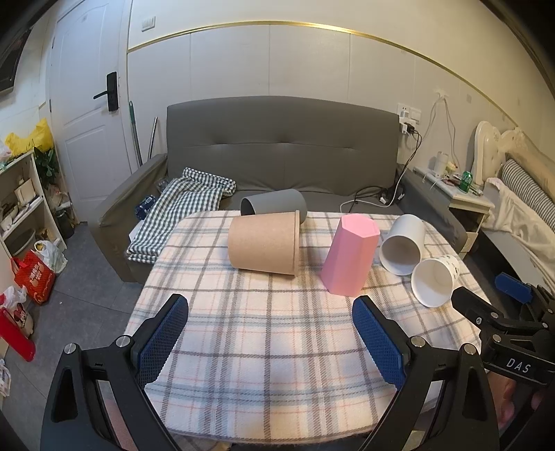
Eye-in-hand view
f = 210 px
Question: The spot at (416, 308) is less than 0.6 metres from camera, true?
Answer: Yep

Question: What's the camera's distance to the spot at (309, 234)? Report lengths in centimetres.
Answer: 38.0

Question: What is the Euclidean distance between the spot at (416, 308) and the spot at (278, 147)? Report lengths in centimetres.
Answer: 85.3

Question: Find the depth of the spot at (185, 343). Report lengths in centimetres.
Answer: 20.5

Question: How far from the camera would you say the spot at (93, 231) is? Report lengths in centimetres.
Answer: 56.3

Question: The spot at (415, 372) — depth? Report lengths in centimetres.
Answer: 4.8

